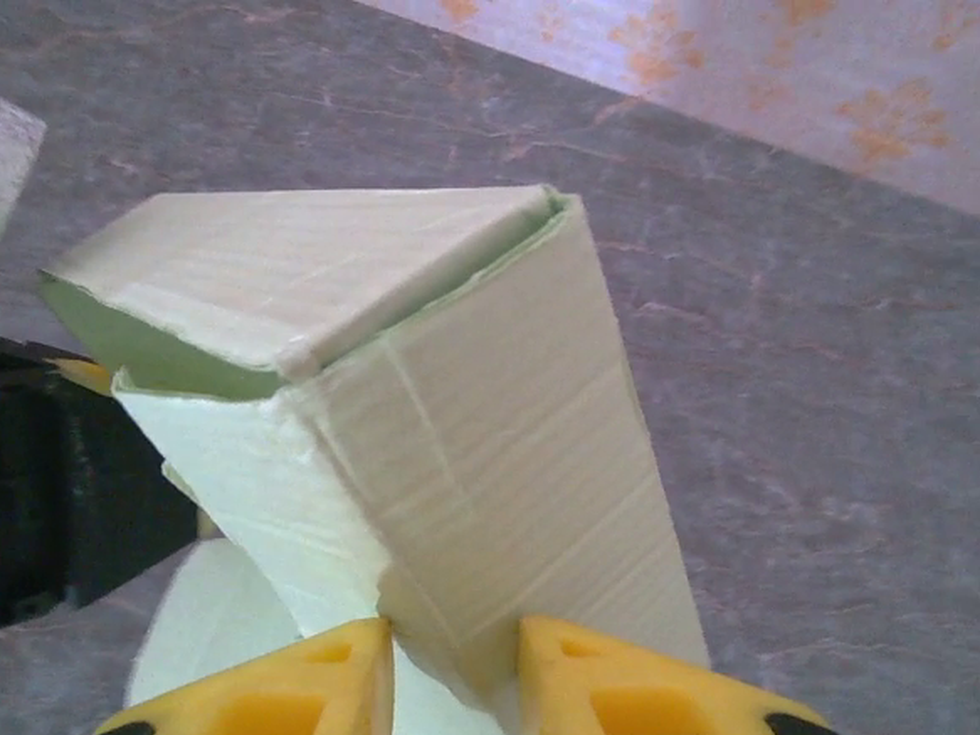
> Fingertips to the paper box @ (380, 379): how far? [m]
Roughly 0.043 m.
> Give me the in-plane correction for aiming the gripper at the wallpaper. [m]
0.224 m right, 0.071 m up.
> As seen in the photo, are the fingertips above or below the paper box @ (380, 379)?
Below.
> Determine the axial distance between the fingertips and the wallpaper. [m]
Roughly 0.331 m.
